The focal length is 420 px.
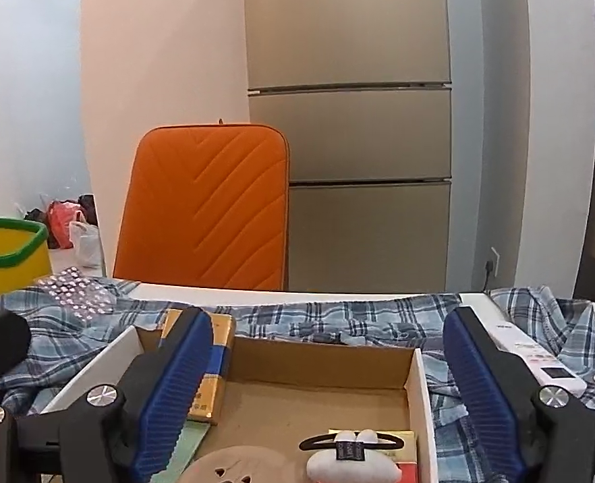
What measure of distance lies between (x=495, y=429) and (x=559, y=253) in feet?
4.232

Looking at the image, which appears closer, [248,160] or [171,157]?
[248,160]

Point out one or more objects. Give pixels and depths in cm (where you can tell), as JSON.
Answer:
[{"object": "blue plaid shirt", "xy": [585, 336], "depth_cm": 29.8}, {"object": "white remote", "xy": [538, 360]}, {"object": "shallow cardboard box", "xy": [420, 431]}, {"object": "white fluffy hair tie", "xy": [353, 458]}]

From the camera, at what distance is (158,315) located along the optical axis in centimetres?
42.5

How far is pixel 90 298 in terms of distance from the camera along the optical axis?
43.5cm

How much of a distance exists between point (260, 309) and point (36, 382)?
9.63 inches

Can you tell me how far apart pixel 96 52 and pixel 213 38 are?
1.841ft

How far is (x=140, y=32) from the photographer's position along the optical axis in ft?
4.789

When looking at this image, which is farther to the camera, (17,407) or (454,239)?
(454,239)

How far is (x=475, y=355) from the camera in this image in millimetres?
90

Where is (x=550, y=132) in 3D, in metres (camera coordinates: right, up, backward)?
(0.714, 0.298, -0.986)

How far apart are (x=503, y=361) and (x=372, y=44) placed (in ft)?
3.237

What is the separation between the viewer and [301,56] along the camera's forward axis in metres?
0.954

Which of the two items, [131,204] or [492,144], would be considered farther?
[492,144]

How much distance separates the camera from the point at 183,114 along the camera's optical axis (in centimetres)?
155.9

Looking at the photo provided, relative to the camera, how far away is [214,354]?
299 millimetres

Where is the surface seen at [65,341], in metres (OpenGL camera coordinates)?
(-0.231, -0.103, -0.358)

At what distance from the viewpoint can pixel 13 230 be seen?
45.6 cm
